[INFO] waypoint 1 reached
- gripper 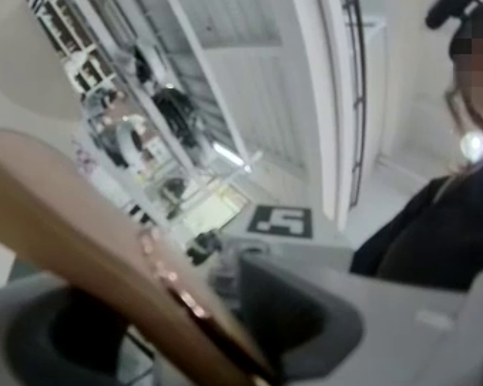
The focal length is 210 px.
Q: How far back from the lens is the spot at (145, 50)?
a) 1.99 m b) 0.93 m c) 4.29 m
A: b
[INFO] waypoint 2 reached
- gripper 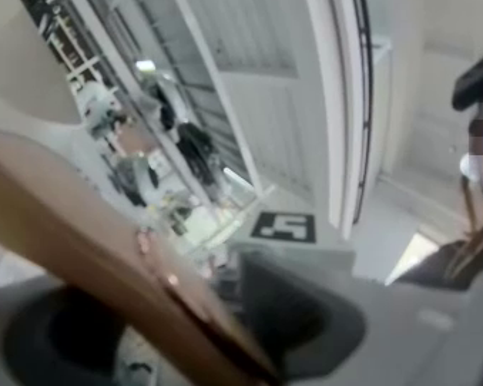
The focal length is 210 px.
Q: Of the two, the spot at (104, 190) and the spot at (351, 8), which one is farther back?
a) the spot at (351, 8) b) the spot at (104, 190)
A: a
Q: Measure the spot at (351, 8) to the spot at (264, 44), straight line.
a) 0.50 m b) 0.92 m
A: b
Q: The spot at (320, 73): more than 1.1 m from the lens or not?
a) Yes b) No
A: a
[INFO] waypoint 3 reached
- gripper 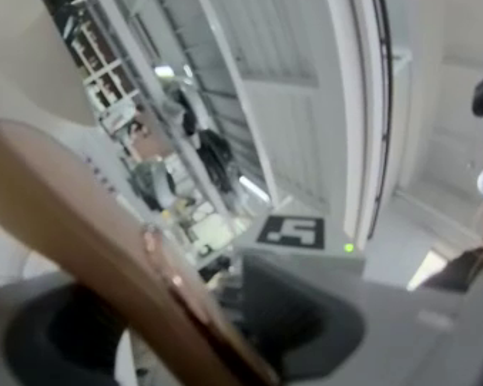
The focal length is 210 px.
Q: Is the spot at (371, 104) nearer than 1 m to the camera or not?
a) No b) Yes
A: a
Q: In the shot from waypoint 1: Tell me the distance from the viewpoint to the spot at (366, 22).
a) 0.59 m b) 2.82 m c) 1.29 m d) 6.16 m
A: b
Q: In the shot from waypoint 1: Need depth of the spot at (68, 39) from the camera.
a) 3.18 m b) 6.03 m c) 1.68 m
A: a
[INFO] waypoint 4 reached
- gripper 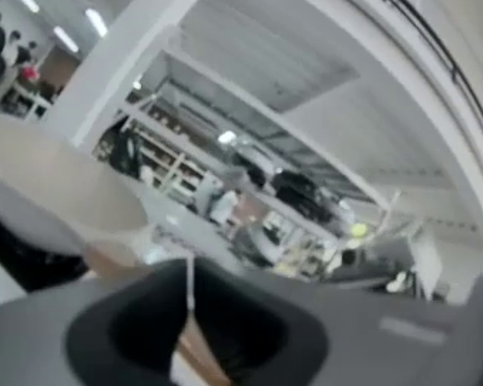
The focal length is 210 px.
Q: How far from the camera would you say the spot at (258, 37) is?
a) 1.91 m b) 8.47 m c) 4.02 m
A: a
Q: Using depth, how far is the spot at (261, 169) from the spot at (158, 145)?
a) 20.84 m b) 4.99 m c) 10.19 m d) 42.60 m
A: b
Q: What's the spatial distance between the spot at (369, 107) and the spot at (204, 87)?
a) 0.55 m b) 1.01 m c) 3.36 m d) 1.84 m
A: d
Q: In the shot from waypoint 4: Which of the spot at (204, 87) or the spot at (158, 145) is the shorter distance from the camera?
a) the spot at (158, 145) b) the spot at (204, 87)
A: b
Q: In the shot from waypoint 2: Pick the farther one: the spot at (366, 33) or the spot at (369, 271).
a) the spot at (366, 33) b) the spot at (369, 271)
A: b
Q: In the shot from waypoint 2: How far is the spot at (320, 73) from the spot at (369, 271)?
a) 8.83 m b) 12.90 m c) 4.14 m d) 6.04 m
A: c
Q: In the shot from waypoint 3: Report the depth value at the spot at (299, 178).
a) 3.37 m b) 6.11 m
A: a
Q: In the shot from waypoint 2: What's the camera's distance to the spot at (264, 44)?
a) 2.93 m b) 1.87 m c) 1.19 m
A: b
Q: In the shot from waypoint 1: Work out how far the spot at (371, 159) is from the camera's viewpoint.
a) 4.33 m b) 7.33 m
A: a
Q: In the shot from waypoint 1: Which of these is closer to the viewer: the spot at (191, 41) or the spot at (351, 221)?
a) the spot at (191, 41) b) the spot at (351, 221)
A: a
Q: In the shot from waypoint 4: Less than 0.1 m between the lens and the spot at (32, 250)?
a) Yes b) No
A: b
